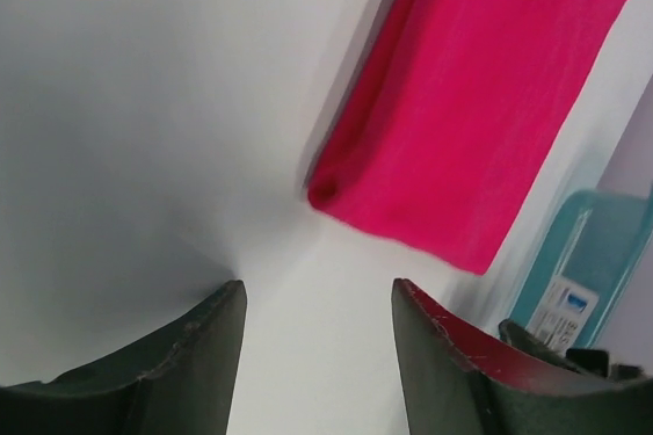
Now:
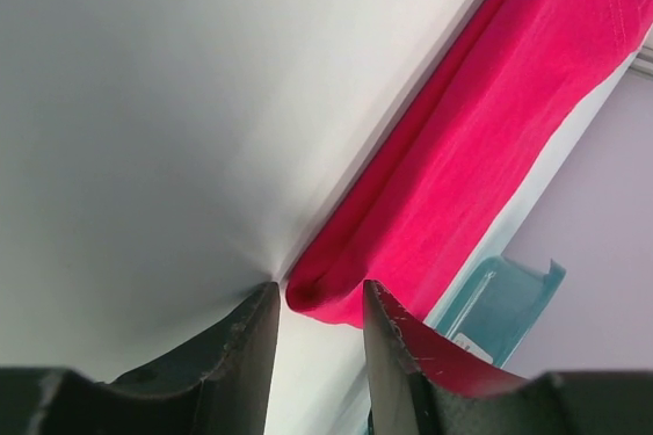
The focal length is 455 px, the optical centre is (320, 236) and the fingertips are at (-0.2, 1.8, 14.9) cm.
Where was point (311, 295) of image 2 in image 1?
[331, 192]
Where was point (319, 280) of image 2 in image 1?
[335, 177]
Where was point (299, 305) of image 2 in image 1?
[321, 203]
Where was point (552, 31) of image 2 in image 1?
out of view
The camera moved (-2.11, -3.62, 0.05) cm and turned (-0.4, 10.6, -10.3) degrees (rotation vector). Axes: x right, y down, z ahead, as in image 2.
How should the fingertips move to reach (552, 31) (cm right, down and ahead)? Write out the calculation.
Match in image 1: out of view, so can't triangulate
Estimated depth ≈ 20.1 cm
Right of the camera ≈ 10.4 cm
Down from the camera ≈ -9.2 cm
From the fingertips = (right, down, depth) − fingertips = (10.4, -9.2, 20.1) − (-0.2, 1.8, 14.9) = (10.6, -11.0, 5.2) cm
Between the fingers? no
